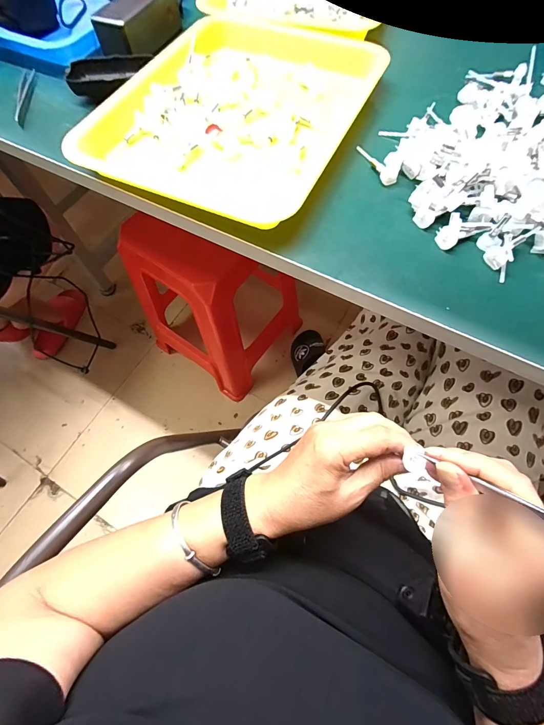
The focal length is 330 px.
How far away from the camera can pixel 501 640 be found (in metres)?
0.198

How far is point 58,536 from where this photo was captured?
1.044 ft

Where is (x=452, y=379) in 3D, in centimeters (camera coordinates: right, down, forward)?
(24.4, 2.3, 45.1)

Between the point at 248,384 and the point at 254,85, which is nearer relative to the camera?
the point at 254,85

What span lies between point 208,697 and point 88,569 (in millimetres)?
139

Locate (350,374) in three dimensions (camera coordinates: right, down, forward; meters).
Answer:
(0.114, 0.017, 0.485)

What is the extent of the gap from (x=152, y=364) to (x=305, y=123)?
0.873 meters

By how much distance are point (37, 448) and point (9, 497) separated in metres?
0.145

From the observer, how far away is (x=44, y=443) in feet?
3.313

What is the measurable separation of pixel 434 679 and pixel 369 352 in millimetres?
366

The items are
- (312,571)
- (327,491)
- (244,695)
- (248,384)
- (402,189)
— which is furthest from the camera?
(248,384)

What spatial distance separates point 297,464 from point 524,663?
17.7 cm

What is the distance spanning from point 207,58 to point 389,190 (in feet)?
1.047

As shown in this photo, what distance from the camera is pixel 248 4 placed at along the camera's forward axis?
489 millimetres

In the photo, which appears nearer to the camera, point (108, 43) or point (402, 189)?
point (402, 189)

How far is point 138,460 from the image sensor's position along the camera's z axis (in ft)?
1.264

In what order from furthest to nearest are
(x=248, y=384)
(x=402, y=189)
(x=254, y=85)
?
(x=248, y=384)
(x=254, y=85)
(x=402, y=189)

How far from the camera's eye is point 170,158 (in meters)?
0.373

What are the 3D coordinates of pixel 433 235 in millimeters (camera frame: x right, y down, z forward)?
(154, -121, 319)

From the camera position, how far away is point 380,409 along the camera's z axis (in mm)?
467

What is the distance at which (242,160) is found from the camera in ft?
1.211

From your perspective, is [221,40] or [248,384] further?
[248,384]

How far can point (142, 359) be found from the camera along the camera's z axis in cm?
110.1
